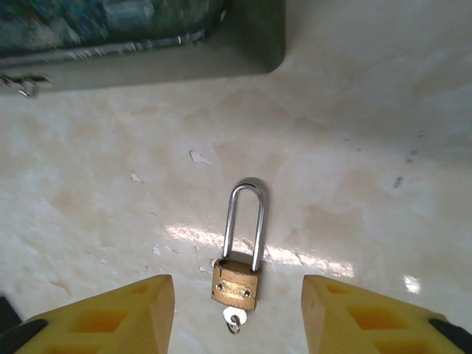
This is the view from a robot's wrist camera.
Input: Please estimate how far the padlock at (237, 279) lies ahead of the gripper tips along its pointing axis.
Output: 6.5 cm.
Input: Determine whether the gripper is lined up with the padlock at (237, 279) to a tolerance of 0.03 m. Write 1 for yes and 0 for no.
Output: 0
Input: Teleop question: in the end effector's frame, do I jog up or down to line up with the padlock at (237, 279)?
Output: Down.
